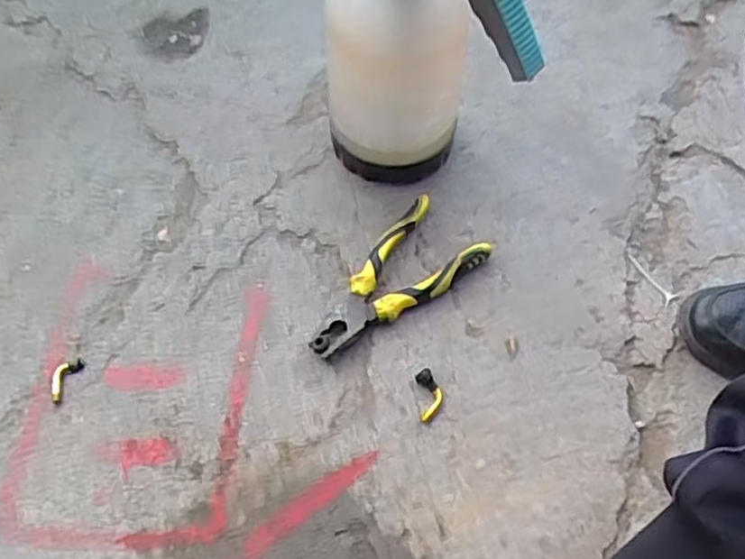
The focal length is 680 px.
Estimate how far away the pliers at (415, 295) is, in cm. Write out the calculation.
Edges: (309, 347), (491, 244)
Physical size across the line of sight ≈ 19.6 cm
Size in the image = sqrt((491 - 309)^2 + (347 - 244)^2) = 209 px
Depth = focal length * physical size / size in the image = 680 * 19.6 / 209 = 63.8 cm
